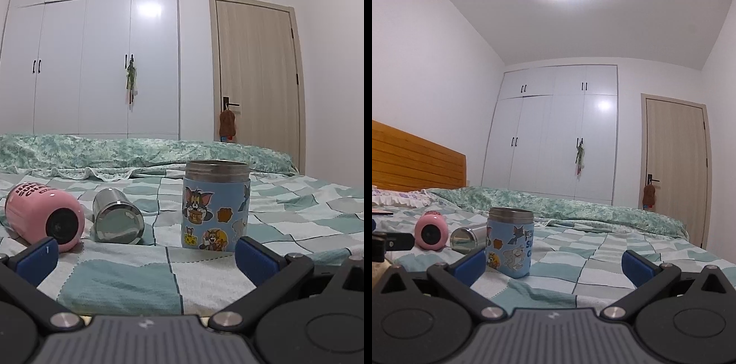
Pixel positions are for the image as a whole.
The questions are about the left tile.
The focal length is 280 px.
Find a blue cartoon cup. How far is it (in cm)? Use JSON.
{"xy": [216, 207], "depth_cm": 28.8}
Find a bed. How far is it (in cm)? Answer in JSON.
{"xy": [111, 279], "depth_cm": 23.6}
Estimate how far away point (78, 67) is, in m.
2.274
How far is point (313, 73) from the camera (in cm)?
211.5
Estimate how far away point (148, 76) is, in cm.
227.8
